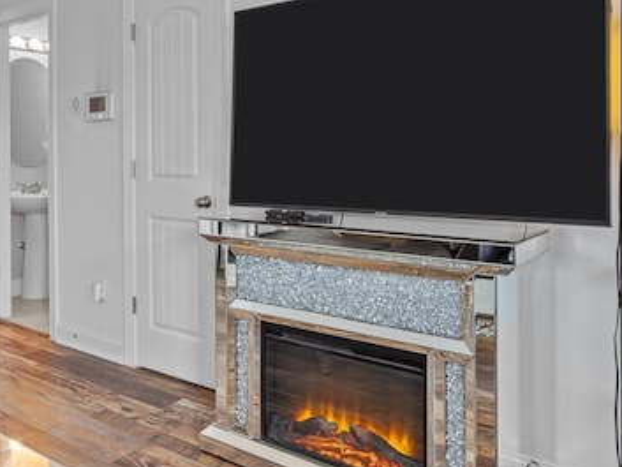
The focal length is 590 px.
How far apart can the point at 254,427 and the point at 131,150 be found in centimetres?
166

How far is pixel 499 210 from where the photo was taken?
6.03 feet

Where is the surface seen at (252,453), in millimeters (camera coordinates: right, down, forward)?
(-223, 829, 2358)

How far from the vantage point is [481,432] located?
1.83 meters

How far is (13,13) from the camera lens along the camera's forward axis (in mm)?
3816

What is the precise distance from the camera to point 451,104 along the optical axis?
1906 mm

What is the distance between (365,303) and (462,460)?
1.82 ft

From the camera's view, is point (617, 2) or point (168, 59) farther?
point (168, 59)

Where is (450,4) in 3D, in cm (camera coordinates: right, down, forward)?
(46, -76, 188)

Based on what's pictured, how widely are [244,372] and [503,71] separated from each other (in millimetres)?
1500

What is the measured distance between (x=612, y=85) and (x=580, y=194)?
0.35 metres

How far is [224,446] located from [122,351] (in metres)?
1.25

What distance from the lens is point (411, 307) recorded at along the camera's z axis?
197 cm

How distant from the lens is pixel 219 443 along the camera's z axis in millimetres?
2448

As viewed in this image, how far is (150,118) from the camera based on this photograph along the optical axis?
3130 millimetres

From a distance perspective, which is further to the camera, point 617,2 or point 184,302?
point 184,302

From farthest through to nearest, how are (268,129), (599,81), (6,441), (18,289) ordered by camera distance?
1. (18,289)
2. (268,129)
3. (6,441)
4. (599,81)

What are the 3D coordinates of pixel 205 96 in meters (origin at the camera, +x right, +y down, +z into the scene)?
(-0.53, -0.69, 2.87)

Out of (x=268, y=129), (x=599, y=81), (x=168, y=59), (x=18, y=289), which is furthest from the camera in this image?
(x=18, y=289)

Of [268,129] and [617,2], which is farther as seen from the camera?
[268,129]

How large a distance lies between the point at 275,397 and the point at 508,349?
0.89 metres

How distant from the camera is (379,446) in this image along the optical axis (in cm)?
212

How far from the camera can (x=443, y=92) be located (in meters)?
1.92
